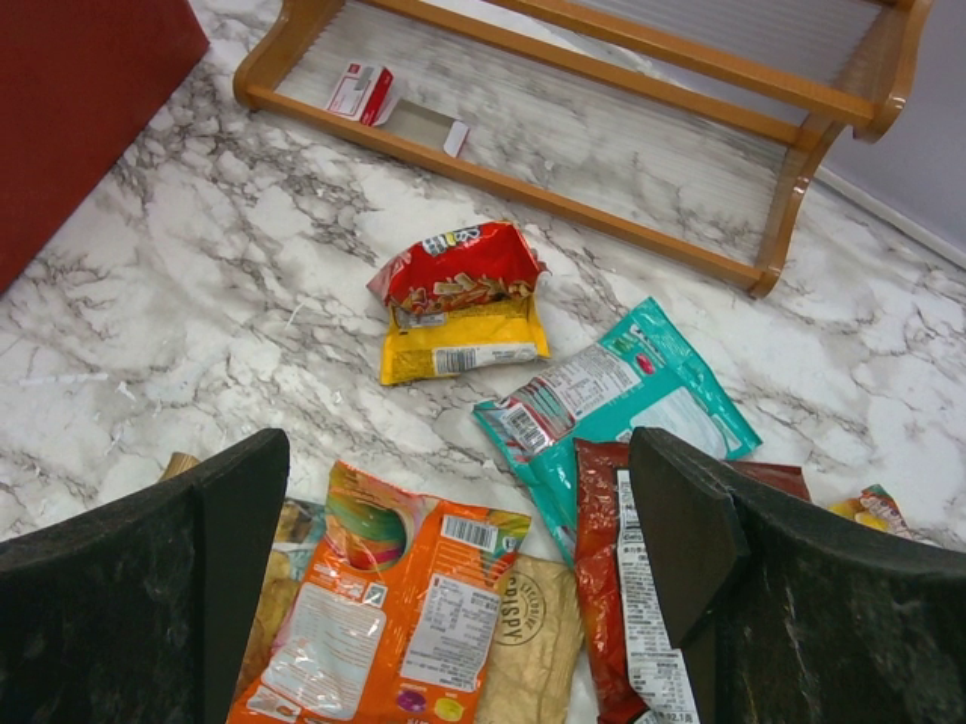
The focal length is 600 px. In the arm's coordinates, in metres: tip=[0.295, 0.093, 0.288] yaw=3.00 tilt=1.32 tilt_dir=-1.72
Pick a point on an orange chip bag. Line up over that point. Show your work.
Orange chip bag: pixel (384, 640)
Spot straight below the gripper: (453, 561)
Offset right in the picture: about -0.039 m
Offset up in the picture: about -0.044 m
Picture right, in the arm's axes = (cos(yaw), sin(yaw)) = (cos(3.00), sin(3.00)) = (-0.990, 0.141)
Picture up, in the arm's axes = (-sin(yaw), cos(yaw)) = (-0.141, -0.990)
Move = offset right * picture right + offset up * picture up = -0.039 * (-0.990, 0.141) + (-0.044) * (-0.141, -0.990) = (0.045, 0.038) m
New position = tip + move = (0.295, 0.093) + (0.045, 0.038) = (0.340, 0.131) m
Distance to move = sqrt(0.045^2 + 0.038^2) = 0.059 m
Lined up before moving (within 0.02 m)? 0.059 >= 0.02, so no
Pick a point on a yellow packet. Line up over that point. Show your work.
Yellow packet: pixel (501, 332)
Spot straight below the gripper: (453, 561)
Offset right in the picture: about 0.034 m
Offset up in the picture: about 0.159 m
Picture right, in the arm's axes = (cos(yaw), sin(yaw)) = (cos(3.00), sin(3.00)) = (-0.990, 0.141)
Picture up, in the arm's axes = (-sin(yaw), cos(yaw)) = (-0.141, -0.990)
Move = offset right * picture right + offset up * picture up = 0.034 * (-0.990, 0.141) + 0.159 * (-0.141, -0.990) = (-0.056, -0.153) m
New position = tip + move = (0.295, 0.093) + (-0.056, -0.153) = (0.239, -0.060) m
Distance to move = sqrt((-0.056)^2 + (-0.153)^2) = 0.163 m
Lined up before moving (within 0.02 m)? 0.163 >= 0.02, so no
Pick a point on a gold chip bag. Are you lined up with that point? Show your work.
Gold chip bag: pixel (538, 640)
Spot straight below the gripper: (453, 561)
Offset right in the picture: about 0.055 m
Offset up in the picture: about -0.045 m
Picture right, in the arm's axes = (cos(yaw), sin(yaw)) = (cos(3.00), sin(3.00)) = (-0.990, 0.141)
Picture up, in the arm's axes = (-sin(yaw), cos(yaw)) = (-0.141, -0.990)
Move = offset right * picture right + offset up * picture up = 0.055 * (-0.990, 0.141) + (-0.045) * (-0.141, -0.990) = (-0.048, 0.052) m
New position = tip + move = (0.295, 0.093) + (-0.048, 0.052) = (0.247, 0.145) m
Distance to move = sqrt((-0.048)^2 + 0.052^2) = 0.071 m
Lined up (within 0.02 m)? 0.071 >= 0.02, so no
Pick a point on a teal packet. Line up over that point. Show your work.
Teal packet: pixel (642, 377)
Spot straight below the gripper: (453, 561)
Offset right in the picture: about 0.134 m
Offset up in the picture: about 0.125 m
Picture right, in the arm's axes = (cos(yaw), sin(yaw)) = (cos(3.00), sin(3.00)) = (-0.990, 0.141)
Picture up, in the arm's axes = (-sin(yaw), cos(yaw)) = (-0.141, -0.990)
Move = offset right * picture right + offset up * picture up = 0.134 * (-0.990, 0.141) + 0.125 * (-0.141, -0.990) = (-0.150, -0.105) m
New position = tip + move = (0.295, 0.093) + (-0.150, -0.105) = (0.145, -0.012) m
Distance to move = sqrt((-0.150)^2 + (-0.105)^2) = 0.183 m
Lined up before moving (within 0.02 m)? 0.183 >= 0.02, so no
